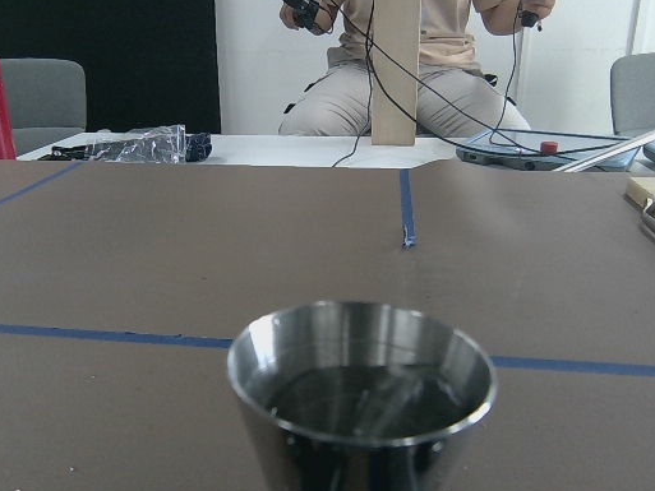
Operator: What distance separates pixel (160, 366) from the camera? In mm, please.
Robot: 314 millimeters
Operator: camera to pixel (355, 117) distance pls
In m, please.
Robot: 1.494 meters
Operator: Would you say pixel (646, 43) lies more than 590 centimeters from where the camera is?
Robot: nope
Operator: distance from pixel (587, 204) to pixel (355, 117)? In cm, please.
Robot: 98.5 centimeters
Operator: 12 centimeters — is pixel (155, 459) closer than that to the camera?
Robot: nope
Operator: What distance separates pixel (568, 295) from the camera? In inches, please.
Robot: 15.5 inches
